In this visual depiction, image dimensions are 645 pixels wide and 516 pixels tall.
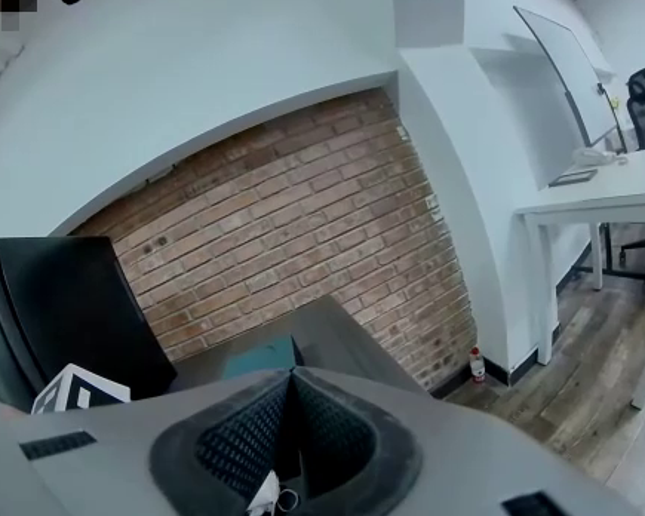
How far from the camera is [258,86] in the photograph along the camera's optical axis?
61.2 cm

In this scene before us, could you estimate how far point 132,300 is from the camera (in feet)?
1.62

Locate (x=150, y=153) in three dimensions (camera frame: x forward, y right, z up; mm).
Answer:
(557, -545, 340)

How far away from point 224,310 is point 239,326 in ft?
0.27

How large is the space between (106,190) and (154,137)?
0.823 feet

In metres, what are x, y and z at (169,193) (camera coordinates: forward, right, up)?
(0.701, -0.562, 0.242)

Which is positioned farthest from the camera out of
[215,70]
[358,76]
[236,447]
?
[358,76]

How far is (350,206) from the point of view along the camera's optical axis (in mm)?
833

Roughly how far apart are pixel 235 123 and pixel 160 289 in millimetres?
658

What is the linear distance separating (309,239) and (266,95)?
1.696 ft

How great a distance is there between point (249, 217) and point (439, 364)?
3.471 ft

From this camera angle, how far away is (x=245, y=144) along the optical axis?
746 millimetres

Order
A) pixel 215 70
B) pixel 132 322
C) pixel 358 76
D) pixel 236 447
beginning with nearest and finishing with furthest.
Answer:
pixel 236 447 < pixel 132 322 < pixel 215 70 < pixel 358 76

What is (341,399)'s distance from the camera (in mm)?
69

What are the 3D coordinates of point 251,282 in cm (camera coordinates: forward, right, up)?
(77.8, -25.6, -8.9)

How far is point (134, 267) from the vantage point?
0.69 meters

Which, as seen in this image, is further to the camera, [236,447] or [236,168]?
[236,168]

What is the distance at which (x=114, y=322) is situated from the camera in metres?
0.40

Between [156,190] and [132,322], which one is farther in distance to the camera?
[156,190]

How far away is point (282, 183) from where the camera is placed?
0.78m

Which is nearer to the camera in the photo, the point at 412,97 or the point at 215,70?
the point at 215,70

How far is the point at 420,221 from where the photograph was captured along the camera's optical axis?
0.89 meters

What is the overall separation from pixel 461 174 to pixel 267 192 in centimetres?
70.4
